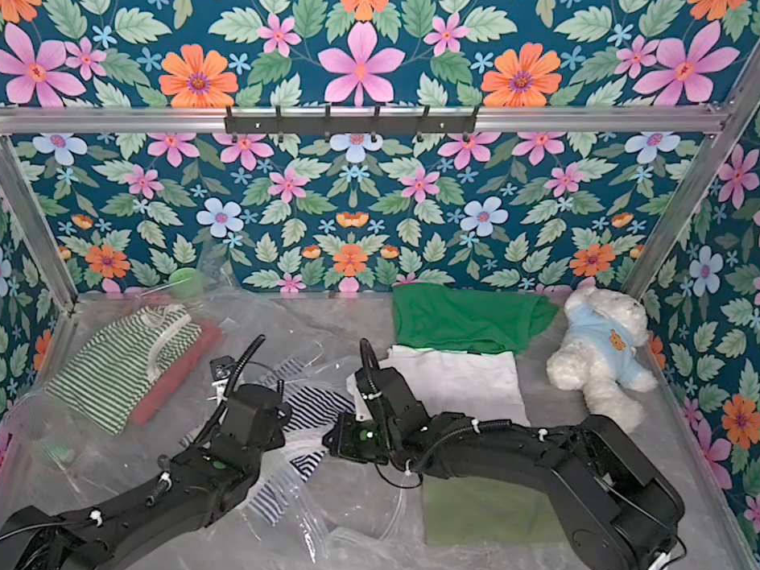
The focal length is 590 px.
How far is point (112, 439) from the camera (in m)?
0.989
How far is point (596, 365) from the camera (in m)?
1.027
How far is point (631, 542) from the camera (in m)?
0.512
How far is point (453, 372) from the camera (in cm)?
107.4
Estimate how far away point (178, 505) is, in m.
0.577
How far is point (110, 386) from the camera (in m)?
1.029
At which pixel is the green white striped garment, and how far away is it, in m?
(105, 379), 1.039 m
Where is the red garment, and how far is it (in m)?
(184, 361), 1.062 m
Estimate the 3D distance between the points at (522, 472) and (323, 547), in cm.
32.1
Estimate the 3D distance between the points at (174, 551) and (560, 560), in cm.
58.2
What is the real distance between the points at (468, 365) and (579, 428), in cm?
51.2
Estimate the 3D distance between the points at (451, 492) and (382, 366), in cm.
26.4
